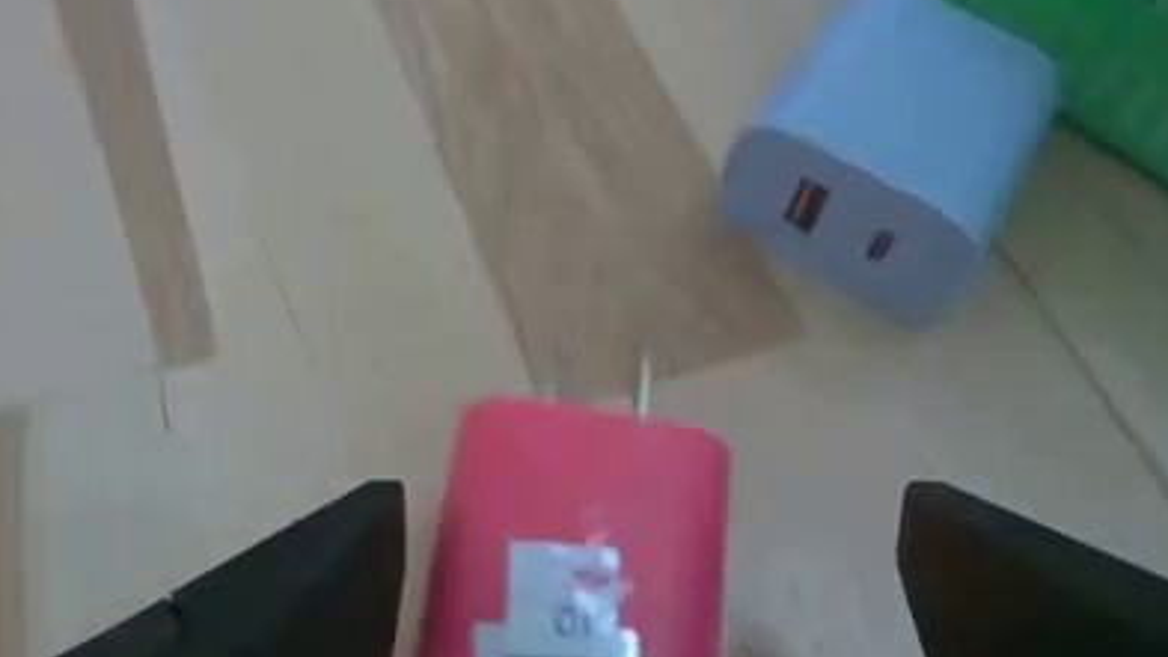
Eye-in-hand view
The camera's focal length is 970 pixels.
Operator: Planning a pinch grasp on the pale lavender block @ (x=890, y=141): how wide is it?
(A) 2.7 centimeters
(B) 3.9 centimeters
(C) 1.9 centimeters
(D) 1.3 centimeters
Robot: (B) 3.9 centimeters
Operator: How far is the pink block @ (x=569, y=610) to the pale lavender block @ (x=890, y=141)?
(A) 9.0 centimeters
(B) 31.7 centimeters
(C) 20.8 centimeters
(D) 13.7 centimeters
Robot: (A) 9.0 centimeters
